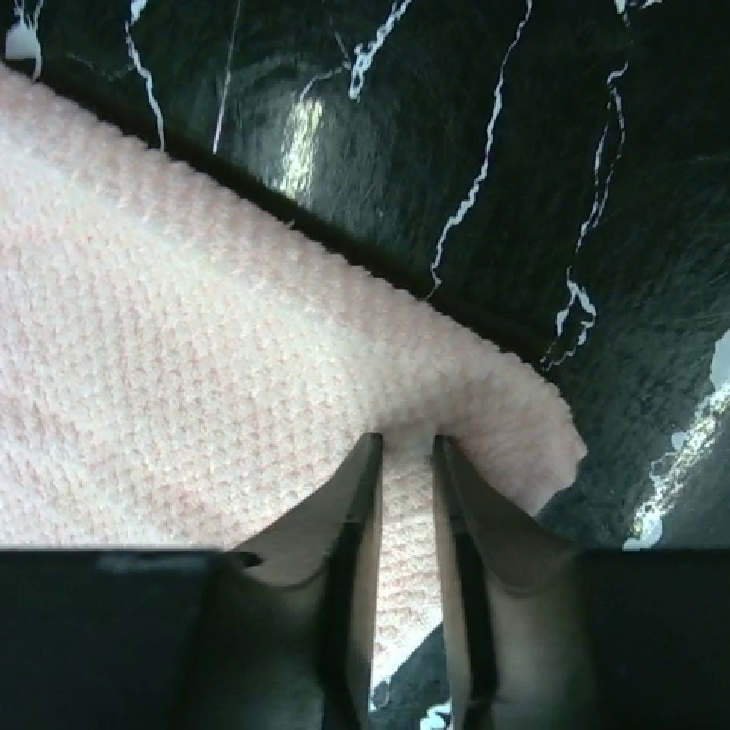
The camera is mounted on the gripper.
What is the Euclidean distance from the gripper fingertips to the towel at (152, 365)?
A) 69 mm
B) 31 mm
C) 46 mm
A) 69 mm
